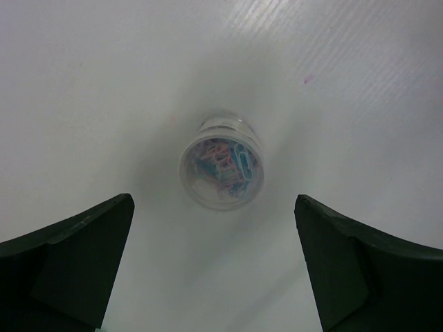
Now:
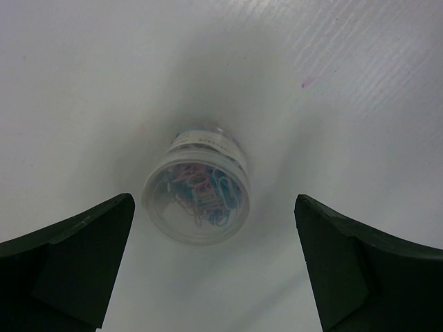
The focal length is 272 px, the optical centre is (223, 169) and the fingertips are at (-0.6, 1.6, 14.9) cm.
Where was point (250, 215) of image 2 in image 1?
[261, 190]
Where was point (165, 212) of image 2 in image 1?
[194, 185]
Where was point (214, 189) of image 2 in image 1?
[235, 164]
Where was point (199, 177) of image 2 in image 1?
[222, 154]
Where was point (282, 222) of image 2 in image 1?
[283, 204]
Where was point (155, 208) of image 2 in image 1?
[187, 182]
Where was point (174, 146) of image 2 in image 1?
[201, 130]
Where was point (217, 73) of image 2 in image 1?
[234, 73]
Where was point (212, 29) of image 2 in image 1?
[231, 38]
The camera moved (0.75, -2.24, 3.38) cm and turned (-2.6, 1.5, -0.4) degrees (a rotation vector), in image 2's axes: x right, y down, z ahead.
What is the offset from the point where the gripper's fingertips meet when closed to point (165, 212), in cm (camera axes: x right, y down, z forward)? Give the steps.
In image 1: (194, 185)
Lens distortion: small
Corrected for the turn = (194, 185) rotated by (2.6, -1.5, 0.4) degrees = (187, 172)
Parallax in y = 172 - 212 = -40 px
Pixels from centre = 172 - 169 = 3 px
Depth = (focal length × move down - pixels from centre × move ahead) / parallax = (272 × (-2.24) - 3 × 3.38) / (-40) = (-609.28 - 10.14) / (-40) = -619.42 / (-40) = 15.5 cm
Right of the camera = (x - centre x) × depth / focal length = (165 - 223) × 15.5 / 272 = -3.3 cm
Down from the camera = (y - centre y) × depth / focal length = (212 - 169) × 15.5 / 272 = 2.5 cm
Offset = (right, down, depth) - fingertips = (-3.3, 2.5, 15.5) - (-0.6, 1.6, 14.9) = (-2.7, 0.9, 0.6) cm
Between the fingers? maybe
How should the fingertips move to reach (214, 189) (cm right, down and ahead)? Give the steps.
In image 1: (235, 164)
Lens distortion: small
Corrected for the turn = (235, 164) rotated by (2.6, -1.5, 0.4) degrees = (228, 152)
Parallax in y = 152 - 189 = -37 px
Pixels from centre = 152 - 169 = -17 px
Depth = (focal length × move down - pixels from centre × move ahead) / parallax = (272 × (-2.24) - (-17) × 3.38) / (-37) = (-609.28 - (-57.46)) / (-37) = -551.82 / (-37) = 14.9 cm
Right of the camera = (x - centre x) × depth / focal length = (214 - 223) × 14.9 / 272 = -0.5 cm
Down from the camera = (y - centre y) × depth / focal length = (189 - 169) × 14.9 / 272 = 1.1 cm
Offset = (right, down, depth) - fingertips = (-0.5, 1.1, 14.9) - (-0.6, 1.6, 14.9) = (0.1, -0.5, 0.0) cm
Between the fingers? yes
